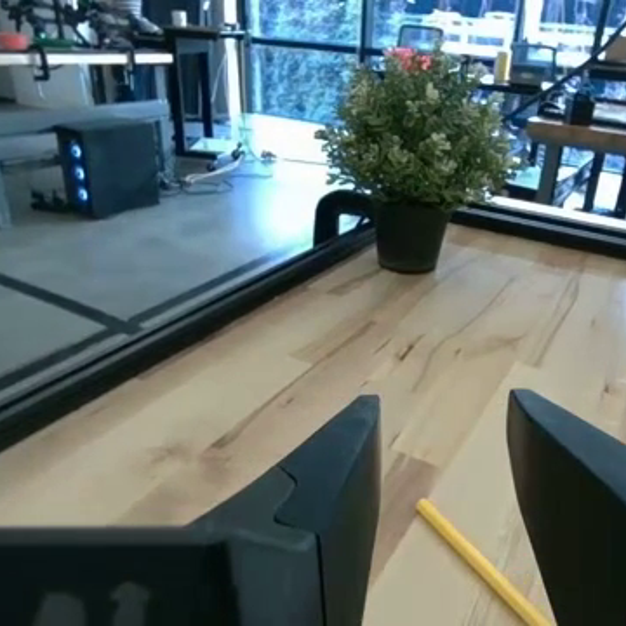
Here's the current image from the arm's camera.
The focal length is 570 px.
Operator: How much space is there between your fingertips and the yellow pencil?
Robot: 0.195 meters
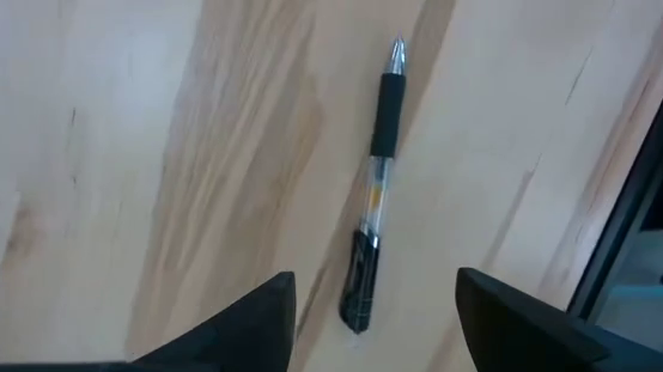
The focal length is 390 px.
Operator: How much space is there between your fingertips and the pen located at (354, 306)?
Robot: 0.087 meters
